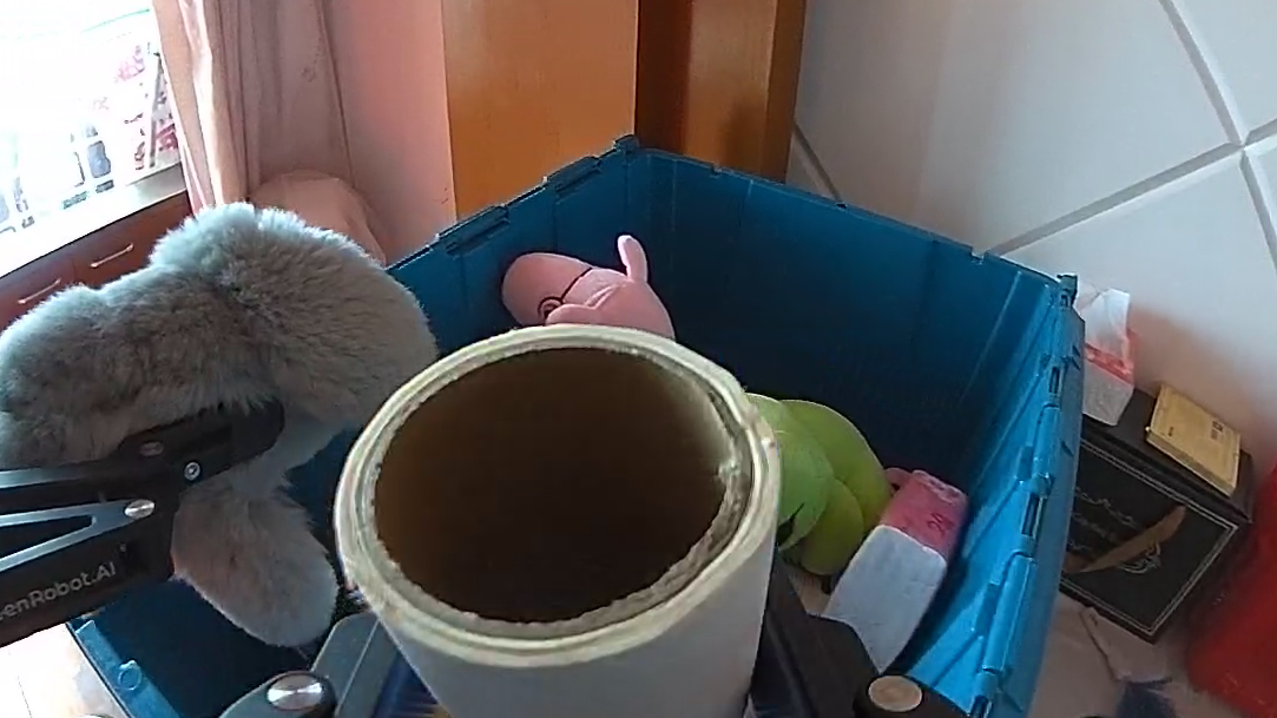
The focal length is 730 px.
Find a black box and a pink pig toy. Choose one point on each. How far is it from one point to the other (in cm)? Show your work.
Black box: pixel (1157, 528), depth ≈ 47.7 cm
Pink pig toy: pixel (591, 292), depth ≈ 46.1 cm
Offset in the image plane ≈ 52.8 cm
Depth offset = 47.7 - 46.1 = 1.6 cm
Distance = √(offset in the image plane² + depth offset²) = √(52.8² + 1.6²) = 52.8 cm
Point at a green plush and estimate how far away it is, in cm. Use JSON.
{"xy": [827, 458], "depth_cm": 41.7}
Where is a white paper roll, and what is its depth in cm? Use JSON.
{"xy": [579, 575], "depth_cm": 11.8}
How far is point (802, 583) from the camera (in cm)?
44.9
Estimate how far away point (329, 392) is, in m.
0.188
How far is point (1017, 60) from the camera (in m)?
0.529
